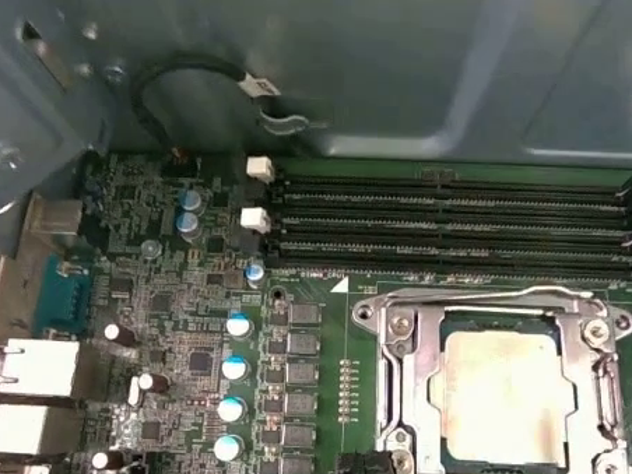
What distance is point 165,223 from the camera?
21.6 cm

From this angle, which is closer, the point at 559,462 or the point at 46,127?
the point at 46,127

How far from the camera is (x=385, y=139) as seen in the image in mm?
218

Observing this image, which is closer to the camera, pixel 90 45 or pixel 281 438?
pixel 90 45

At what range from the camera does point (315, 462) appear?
7.28 inches

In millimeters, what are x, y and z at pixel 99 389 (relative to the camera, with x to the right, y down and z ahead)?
(-75, 53, 193)

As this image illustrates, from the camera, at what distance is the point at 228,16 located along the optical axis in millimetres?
157

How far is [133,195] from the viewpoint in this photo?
0.221m

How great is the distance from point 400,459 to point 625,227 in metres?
0.121

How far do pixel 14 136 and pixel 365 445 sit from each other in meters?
0.142

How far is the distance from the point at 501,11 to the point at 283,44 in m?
0.062

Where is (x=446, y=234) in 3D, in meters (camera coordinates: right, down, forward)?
(0.050, -0.001, 0.209)

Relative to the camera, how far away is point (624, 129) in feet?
0.647

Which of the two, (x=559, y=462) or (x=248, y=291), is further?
(x=248, y=291)

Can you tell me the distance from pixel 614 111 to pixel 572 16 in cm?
5.4

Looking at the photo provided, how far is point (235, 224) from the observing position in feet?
0.700

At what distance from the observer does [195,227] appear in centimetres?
20.7
